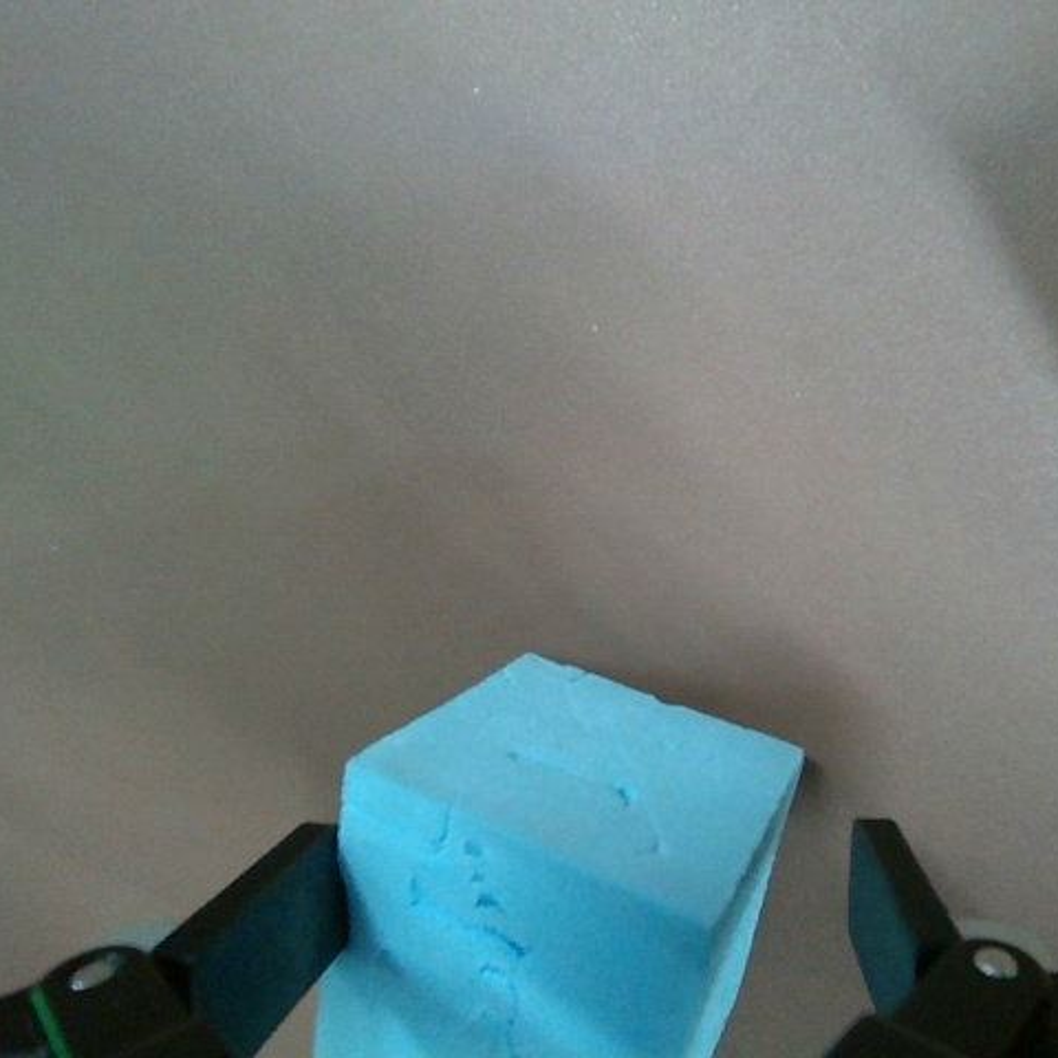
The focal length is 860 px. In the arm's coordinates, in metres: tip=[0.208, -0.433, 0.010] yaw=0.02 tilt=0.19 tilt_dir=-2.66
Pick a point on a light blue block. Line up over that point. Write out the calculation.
Light blue block: at (560, 882)
Spot straight below the gripper: (601, 861)
Error right in the picture: about 0.004 m
Error up in the picture: about 0.019 m, ignoring height (the point only appears below the landing spot because of the viewpoint)
Picture right, in the arm's axes = (cos(yaw), sin(yaw)) = (cos(0.02), sin(0.02)) = (1.000, 0.020)
Picture up, in the arm's axes = (-sin(yaw), cos(yaw)) = (-0.020, 1.000)
Move = error right * picture right + error up * picture up = 0.004 * (1.000, 0.020) + 0.019 * (-0.020, 1.000) = (0.004, 0.019) m
Goal = tip + move = (0.208, -0.433) + (0.004, 0.019) = (0.212, -0.414) m
Length of the move = sqrt(0.004^2 + 0.019^2) = 0.019 m
Lined up before moving (within 0.02 m)? 0.019 < 0.02, so yes
